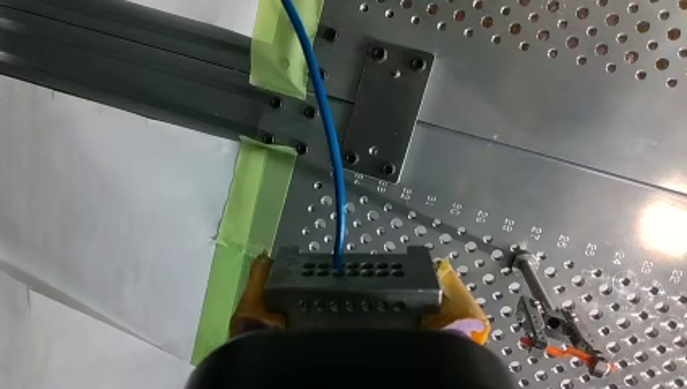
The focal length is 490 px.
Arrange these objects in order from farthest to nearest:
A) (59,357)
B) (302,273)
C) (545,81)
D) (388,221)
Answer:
(59,357) > (388,221) > (545,81) > (302,273)

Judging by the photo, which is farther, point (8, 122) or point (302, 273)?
point (8, 122)

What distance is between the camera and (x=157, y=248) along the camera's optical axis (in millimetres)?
442

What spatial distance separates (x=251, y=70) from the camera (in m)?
0.395

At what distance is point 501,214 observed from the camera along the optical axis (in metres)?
0.369

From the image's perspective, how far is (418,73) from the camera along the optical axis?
1.190ft

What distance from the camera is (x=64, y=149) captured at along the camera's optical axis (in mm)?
452

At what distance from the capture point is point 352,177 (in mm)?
390

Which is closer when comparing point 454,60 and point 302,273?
point 302,273

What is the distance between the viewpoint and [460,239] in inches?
14.90

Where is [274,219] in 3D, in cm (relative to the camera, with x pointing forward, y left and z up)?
(41.0, 6.0, -1.0)

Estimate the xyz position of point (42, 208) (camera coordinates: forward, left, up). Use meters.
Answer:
(0.472, 0.291, 0.000)

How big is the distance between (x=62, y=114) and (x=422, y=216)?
1.104ft

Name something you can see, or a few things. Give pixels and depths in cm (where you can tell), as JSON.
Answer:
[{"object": "orange-tipped clip", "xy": [559, 334], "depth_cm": 25.4}, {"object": "blue cable", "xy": [324, 114]}, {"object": "metal connector", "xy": [349, 281], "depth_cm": 11.8}, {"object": "perforated table", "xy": [519, 122], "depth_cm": 35.7}]

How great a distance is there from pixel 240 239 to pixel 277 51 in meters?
0.159

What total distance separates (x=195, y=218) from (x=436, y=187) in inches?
8.28

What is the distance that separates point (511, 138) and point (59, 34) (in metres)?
0.402

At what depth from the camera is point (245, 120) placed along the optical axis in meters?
0.409
